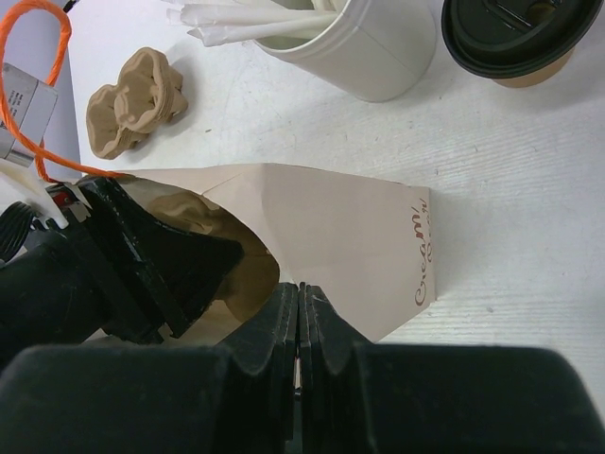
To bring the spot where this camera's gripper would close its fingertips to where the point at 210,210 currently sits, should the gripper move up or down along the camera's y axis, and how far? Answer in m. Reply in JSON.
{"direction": "up", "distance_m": 0.029}

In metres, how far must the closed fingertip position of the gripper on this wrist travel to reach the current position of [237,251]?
0.12

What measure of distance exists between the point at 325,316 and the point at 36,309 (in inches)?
5.80

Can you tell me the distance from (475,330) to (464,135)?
6.92 inches

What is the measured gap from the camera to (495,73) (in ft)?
0.78

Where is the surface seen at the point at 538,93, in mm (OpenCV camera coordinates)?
(193, -107, 298)

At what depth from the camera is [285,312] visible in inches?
4.10

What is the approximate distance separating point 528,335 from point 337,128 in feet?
0.88

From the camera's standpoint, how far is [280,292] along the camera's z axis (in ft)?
0.41

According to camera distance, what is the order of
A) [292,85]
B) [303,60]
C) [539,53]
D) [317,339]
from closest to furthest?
[317,339] < [539,53] < [303,60] < [292,85]

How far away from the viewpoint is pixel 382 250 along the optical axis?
0.747 ft

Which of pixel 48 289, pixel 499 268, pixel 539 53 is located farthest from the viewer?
pixel 499 268

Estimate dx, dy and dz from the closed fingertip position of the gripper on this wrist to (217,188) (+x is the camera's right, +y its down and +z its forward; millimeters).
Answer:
(-32, -34, 9)

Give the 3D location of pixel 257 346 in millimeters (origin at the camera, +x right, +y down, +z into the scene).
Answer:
(-9, 26, 79)

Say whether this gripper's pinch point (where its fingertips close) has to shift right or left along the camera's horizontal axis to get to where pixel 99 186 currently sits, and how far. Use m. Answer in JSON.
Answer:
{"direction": "left", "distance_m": 0.097}

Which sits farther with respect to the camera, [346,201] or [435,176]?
[435,176]

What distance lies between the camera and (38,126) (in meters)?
0.18

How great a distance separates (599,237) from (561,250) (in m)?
0.03

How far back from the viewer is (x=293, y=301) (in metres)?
0.12

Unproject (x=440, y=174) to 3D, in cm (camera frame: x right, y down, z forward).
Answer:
(13.0, -4.8, 34.7)

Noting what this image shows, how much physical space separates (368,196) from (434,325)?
19.7cm

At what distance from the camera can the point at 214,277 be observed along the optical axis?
0.25 m

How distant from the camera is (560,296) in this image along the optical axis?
0.968ft

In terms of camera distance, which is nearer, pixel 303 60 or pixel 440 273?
pixel 303 60

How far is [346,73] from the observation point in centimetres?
29.7

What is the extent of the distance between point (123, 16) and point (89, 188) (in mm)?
616

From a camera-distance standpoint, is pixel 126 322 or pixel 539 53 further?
pixel 539 53
